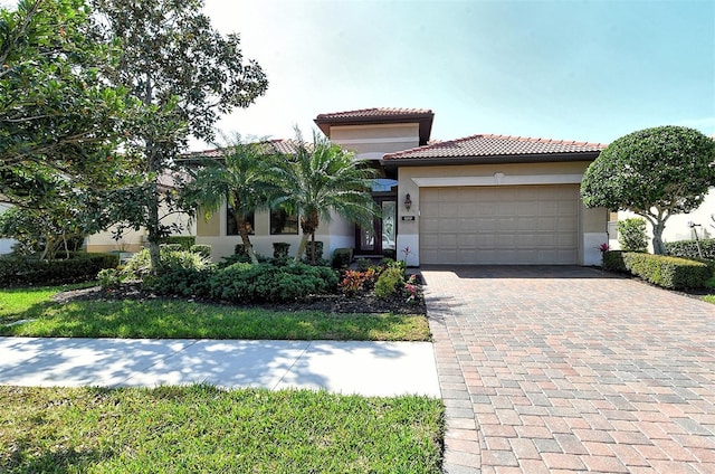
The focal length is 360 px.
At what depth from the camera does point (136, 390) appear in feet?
11.9

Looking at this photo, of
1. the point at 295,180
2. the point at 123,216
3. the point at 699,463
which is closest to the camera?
the point at 699,463

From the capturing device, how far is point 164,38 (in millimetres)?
9523

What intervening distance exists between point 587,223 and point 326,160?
9.73 metres

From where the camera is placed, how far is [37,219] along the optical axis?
941cm

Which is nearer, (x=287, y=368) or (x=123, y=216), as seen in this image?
(x=287, y=368)

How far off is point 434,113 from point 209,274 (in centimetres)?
1166

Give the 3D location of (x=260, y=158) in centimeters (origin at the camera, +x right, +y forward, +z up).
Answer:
(-276, 1025, 225)

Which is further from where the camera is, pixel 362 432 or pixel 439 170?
pixel 439 170

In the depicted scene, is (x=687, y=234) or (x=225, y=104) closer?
(x=225, y=104)

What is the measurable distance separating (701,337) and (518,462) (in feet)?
15.6

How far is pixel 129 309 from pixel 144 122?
4477mm

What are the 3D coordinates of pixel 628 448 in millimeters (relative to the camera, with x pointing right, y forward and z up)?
(1966, 2607, -1536)

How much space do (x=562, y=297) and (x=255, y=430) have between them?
24.4ft

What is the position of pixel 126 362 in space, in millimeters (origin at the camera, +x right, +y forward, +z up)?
(-2856, 4449, -1556)

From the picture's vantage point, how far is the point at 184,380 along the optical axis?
3914 millimetres

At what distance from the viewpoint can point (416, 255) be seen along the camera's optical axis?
1365 cm

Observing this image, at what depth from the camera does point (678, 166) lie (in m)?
9.29

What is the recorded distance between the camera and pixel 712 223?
14.3 m

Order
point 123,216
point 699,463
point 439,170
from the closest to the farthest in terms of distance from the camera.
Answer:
point 699,463 → point 123,216 → point 439,170

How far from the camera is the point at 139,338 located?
5.45 meters

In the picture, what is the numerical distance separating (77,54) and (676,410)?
258 inches

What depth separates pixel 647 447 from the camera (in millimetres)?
2625
